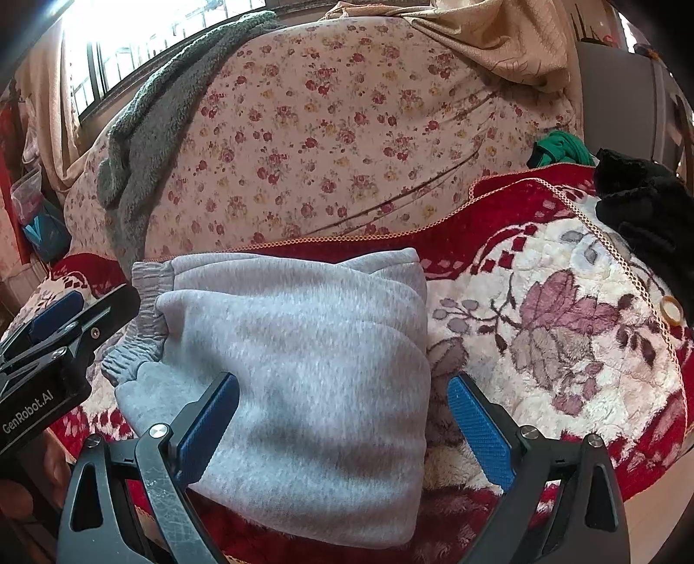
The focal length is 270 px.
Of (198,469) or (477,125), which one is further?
(477,125)

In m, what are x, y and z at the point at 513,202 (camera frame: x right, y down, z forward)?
(0.301, -0.167, 0.380)

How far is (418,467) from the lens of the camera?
14.7cm

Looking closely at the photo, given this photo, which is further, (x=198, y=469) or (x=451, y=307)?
(x=451, y=307)

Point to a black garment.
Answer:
(641,203)

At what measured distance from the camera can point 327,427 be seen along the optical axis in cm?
13.9

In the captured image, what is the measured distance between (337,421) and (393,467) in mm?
47

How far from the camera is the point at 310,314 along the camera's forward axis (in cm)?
19.5

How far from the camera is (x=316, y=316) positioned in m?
0.194

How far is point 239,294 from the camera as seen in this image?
0.714ft

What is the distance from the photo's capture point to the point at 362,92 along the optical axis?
445 millimetres

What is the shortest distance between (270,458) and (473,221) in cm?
48.0

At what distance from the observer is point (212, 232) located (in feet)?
1.757

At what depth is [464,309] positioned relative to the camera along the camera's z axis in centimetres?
35.2

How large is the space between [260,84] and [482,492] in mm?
765

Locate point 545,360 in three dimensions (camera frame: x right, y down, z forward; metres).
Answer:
(0.235, 0.074, 0.239)

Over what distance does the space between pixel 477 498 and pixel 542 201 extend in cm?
43.3

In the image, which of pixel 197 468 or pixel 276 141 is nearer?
pixel 197 468
